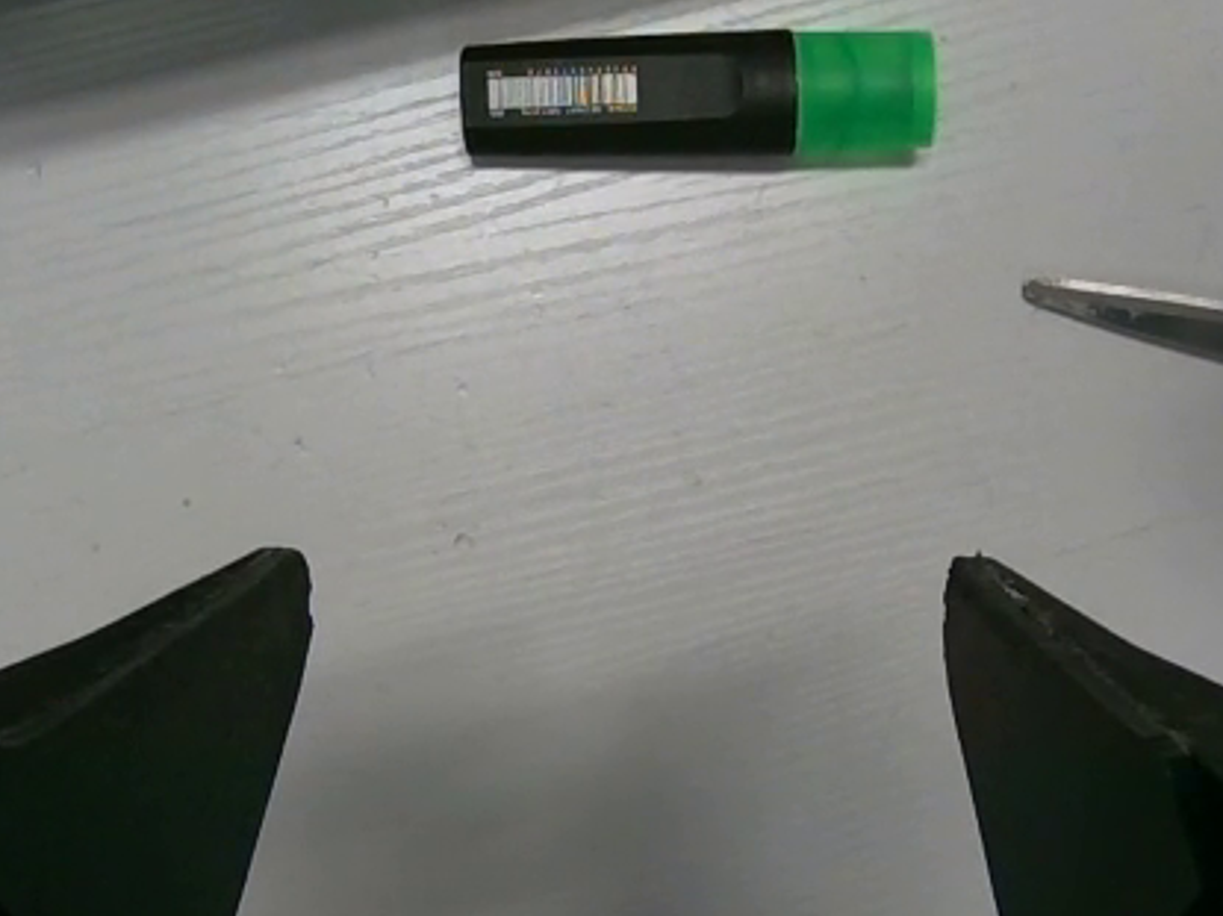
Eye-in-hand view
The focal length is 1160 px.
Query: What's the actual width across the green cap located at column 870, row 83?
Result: It's about 1.2 inches across.
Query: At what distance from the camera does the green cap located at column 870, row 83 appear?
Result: It's roughly 9.9 inches from the lens.
